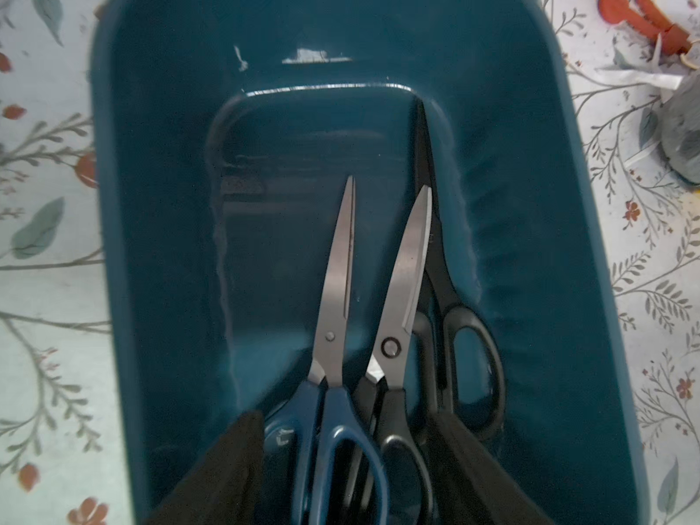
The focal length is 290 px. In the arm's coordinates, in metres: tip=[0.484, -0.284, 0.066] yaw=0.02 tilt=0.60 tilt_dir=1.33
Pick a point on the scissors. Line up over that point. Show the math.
Scissors: at (313, 405)
Going straight down, the gripper lands at: (339, 387)
Offset right in the image ≈ -0.012 m
Offset up in the image ≈ -0.006 m
Image right, in the arm's axes = (cos(yaw), sin(yaw)) = (cos(0.02), sin(0.02)) = (1.000, 0.020)
Image up, in the arm's axes = (-sin(yaw), cos(yaw)) = (-0.020, 1.000)
Move = offset right × image right + offset up × image up = -0.012 × (1.000, 0.020) + (-0.006) × (-0.020, 1.000) = (-0.012, -0.006) m
Goal = tip + move = (0.484, -0.284) + (-0.012, -0.006) = (0.472, -0.290) m
Distance to move = √((-0.012)² + (-0.006)²) = 0.013 m
Lined up to begin with (within 0.02 m)? 0.013 < 0.02, so yes
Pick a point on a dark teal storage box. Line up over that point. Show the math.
Dark teal storage box: at (319, 119)
Going straight down, the gripper lands at: (339, 387)
Offset right in the image ≈ -0.009 m
Offset up in the image ≈ 0.129 m
Image right, in the arm's axes = (cos(yaw), sin(yaw)) = (cos(0.02), sin(0.02)) = (1.000, 0.020)
Image up, in the arm's axes = (-sin(yaw), cos(yaw)) = (-0.020, 1.000)
Move = offset right × image right + offset up × image up = -0.009 × (1.000, 0.020) + 0.129 × (-0.020, 1.000) = (-0.012, 0.129) m
Goal = tip + move = (0.484, -0.284) + (-0.012, 0.129) = (0.472, -0.155) m
Distance to move = √((-0.012)² + 0.129²) = 0.130 m
Lined up to begin with (within 0.02 m)? 0.130 ≥ 0.02, so no
